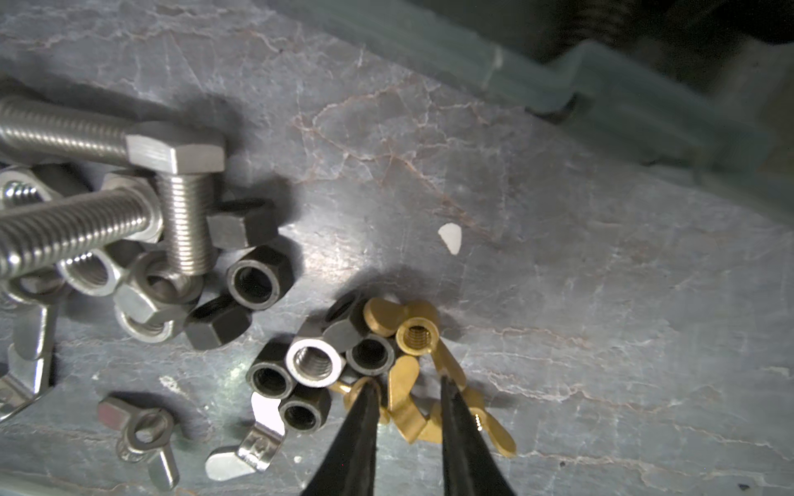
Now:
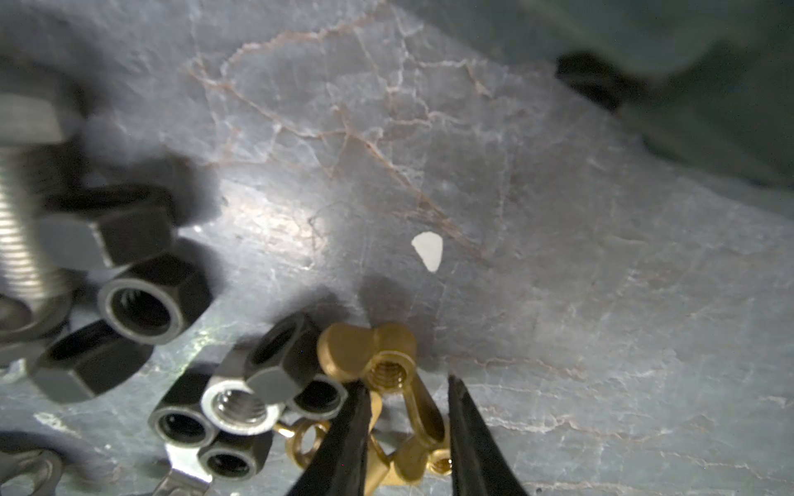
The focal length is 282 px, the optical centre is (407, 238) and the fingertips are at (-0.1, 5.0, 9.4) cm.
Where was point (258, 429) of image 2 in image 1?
[325, 381]
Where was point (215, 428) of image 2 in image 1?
[293, 380]
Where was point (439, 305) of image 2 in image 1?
[461, 282]
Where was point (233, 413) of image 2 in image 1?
[307, 369]
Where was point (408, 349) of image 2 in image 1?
[432, 318]
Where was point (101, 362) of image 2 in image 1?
[225, 321]
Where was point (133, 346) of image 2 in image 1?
[244, 313]
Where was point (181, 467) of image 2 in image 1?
[263, 421]
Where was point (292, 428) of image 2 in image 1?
[350, 385]
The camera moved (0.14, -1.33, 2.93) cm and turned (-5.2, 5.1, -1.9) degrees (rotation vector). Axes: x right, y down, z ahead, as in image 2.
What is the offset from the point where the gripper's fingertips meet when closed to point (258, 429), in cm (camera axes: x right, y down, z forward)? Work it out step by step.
Match in image 1: (325, 381)
Lens distortion: small
Corrected for the turn = (325, 381) rotated by (5.2, -5.1, 1.9) degrees = (297, 351)
Disparity in y = 351 - 429 = -78 px
Pixels from centre = 351 - 238 = 113 px
Depth = (focal length * move down - pixels from centre * move ahead) / disparity = (282 * (-1.33) - 113 * 2.93) / (-78) = (-375.06 - 331.09) / (-78) = -706.15 / (-78) = 9.1 cm
Right of the camera ≈ -4.8 cm
Down from the camera ≈ 5.8 cm
Offset = (right, down, depth) - fingertips = (-4.8, 5.8, 9.1) - (-0.1, 5.0, 9.4) = (-4.7, 0.8, -0.3) cm
Would the fingertips close on that exact spot? maybe
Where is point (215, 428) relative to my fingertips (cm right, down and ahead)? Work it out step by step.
Match in image 1: (293, 380)
Lens distortion: small
Corrected for the turn = (293, 380) rotated by (5.2, -5.1, 1.9) degrees = (264, 350)
Disparity in y = 350 - 428 = -78 px
Pixels from centre = 350 - 238 = 112 px
Depth = (focal length * move down - pixels from centre * move ahead) / disparity = (282 * (-1.33) - 112 * 2.93) / (-78) = (-375.06 - 328.16) / (-78) = -703.22 / (-78) = 9.0 cm
Right of the camera ≈ -6.2 cm
Down from the camera ≈ 5.7 cm
Offset = (right, down, depth) - fingertips = (-6.2, 5.7, 9.0) - (-0.1, 5.0, 9.4) = (-6.1, 0.7, -0.4) cm
Would the fingertips close on that exact spot? no
